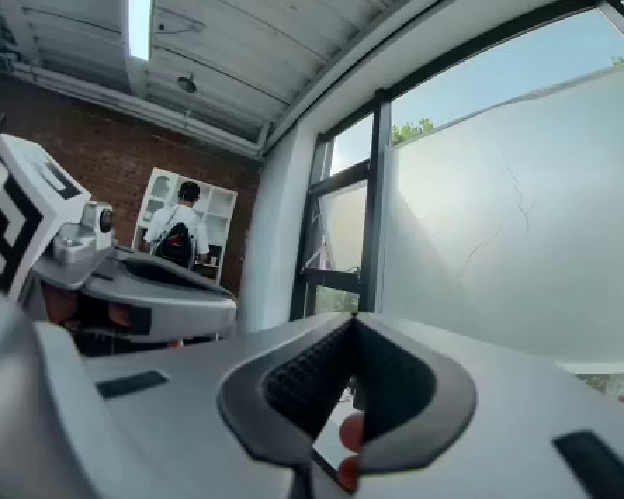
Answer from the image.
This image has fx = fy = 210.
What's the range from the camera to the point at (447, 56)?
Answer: about 83cm
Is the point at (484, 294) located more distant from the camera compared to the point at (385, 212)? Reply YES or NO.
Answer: NO
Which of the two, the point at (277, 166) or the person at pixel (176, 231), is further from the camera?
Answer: the point at (277, 166)
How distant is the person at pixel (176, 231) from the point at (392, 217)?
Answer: about 139cm
